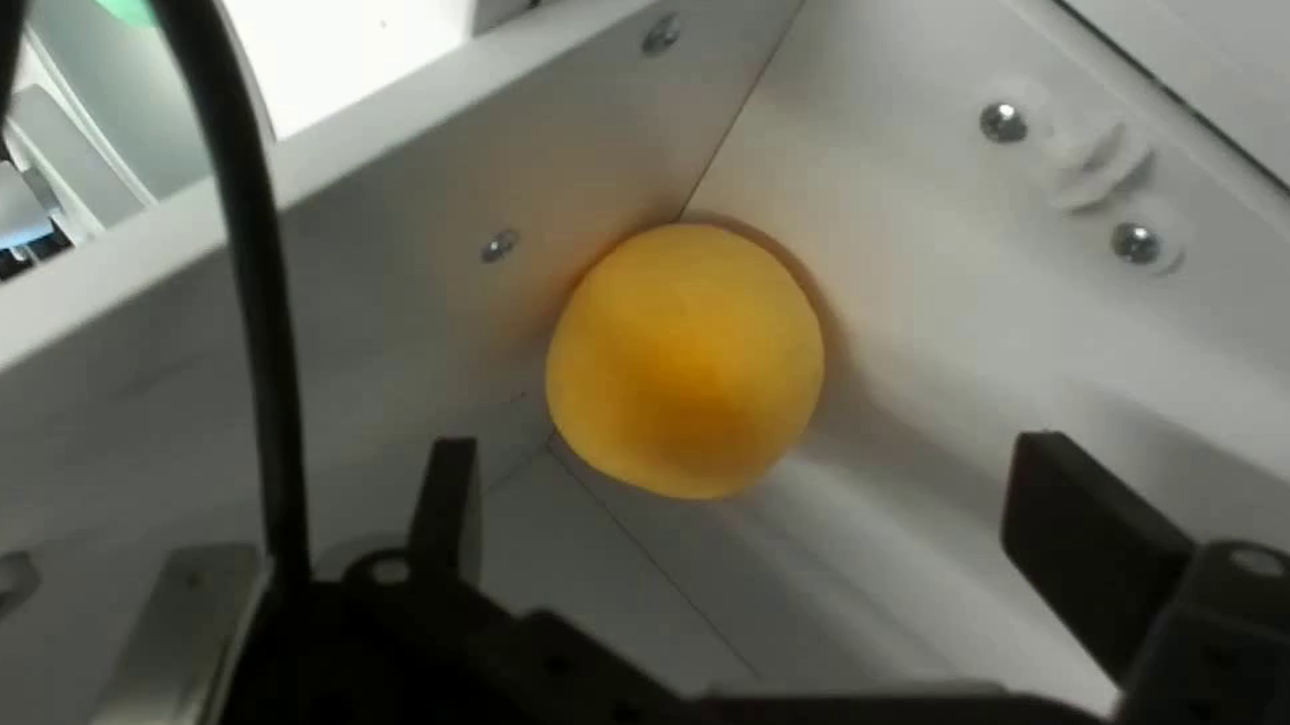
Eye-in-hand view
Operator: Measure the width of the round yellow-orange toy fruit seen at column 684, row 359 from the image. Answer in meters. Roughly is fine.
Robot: 0.07 m
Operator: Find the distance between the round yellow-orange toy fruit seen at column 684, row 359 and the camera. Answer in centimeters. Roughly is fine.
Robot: 22 cm
